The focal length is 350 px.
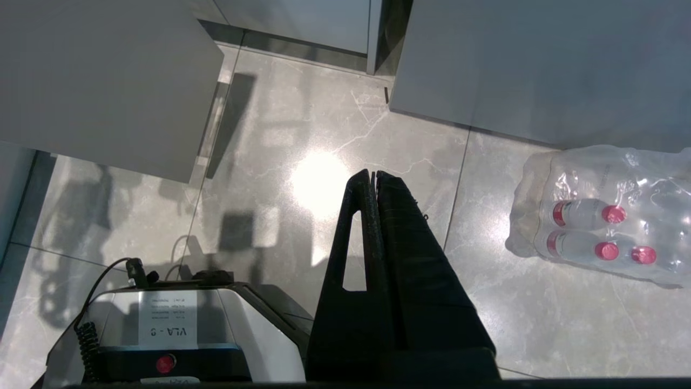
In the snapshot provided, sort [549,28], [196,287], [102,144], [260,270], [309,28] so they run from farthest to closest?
[260,270], [309,28], [196,287], [102,144], [549,28]

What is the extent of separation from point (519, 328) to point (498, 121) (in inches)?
17.94

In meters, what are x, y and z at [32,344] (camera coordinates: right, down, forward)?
(-0.737, 0.350, 0.812)

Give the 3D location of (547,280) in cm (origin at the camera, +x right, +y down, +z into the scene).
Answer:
(45.2, 18.7, 76.5)

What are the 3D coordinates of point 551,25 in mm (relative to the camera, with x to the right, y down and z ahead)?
(249, -206, 411)

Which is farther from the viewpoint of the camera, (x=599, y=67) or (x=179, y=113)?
(x=179, y=113)

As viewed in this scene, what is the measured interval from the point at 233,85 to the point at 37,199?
0.545 m

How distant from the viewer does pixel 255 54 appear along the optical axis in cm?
83.5

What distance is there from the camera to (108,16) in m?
0.434

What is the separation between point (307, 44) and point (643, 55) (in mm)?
638

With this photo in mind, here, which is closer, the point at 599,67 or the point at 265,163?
the point at 599,67

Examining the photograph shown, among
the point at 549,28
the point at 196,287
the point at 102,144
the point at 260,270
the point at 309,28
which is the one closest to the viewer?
the point at 549,28

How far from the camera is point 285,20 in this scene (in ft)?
2.225

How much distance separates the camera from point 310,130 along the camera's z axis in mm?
817

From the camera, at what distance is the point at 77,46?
402mm

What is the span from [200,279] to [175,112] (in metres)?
0.303

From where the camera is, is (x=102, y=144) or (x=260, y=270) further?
(x=260, y=270)

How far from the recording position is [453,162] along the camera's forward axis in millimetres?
794

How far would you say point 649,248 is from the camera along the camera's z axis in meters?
0.571

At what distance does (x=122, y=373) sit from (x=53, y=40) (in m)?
0.491

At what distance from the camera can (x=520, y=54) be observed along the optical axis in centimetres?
47.9

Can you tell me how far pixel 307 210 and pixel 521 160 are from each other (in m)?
0.505

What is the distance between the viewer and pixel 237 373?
1.799 feet
